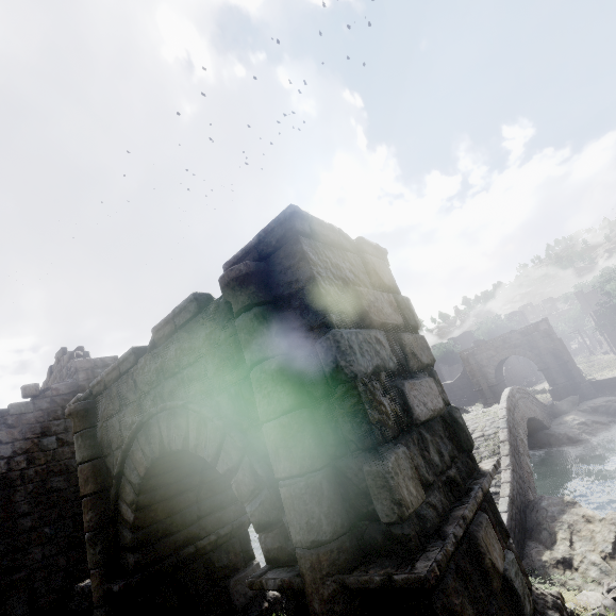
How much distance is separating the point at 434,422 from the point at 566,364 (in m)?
29.2

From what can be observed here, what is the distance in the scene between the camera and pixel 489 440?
14.4 m

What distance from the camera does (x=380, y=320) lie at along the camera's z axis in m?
4.38

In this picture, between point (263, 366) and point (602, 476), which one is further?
point (602, 476)

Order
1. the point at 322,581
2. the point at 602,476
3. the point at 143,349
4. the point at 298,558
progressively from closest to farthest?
the point at 322,581 < the point at 298,558 < the point at 143,349 < the point at 602,476

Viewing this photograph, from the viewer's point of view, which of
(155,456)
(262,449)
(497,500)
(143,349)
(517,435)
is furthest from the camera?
(517,435)

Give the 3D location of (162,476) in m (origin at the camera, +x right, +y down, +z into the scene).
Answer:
(-2.66, 3.08, 6.18)

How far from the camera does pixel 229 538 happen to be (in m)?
7.33

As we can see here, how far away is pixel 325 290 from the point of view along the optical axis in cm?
378

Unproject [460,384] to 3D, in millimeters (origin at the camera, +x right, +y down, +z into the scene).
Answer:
(19166, 9708, 41916)

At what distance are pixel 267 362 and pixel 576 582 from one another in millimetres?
9918

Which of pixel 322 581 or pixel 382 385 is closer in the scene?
pixel 322 581

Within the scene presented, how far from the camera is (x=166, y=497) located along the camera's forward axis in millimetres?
6442

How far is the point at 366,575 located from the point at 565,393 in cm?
3074

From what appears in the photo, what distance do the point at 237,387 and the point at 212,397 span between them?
58 cm

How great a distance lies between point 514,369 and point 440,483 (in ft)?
178

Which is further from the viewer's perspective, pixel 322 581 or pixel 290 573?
pixel 290 573

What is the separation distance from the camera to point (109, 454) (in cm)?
678

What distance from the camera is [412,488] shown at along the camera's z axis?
322cm

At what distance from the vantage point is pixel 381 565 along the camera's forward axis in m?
2.95

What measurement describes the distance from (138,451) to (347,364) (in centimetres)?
470

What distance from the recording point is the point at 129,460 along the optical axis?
20.3 ft

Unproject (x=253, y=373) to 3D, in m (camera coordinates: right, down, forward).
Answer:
(-0.62, 0.76, 3.88)
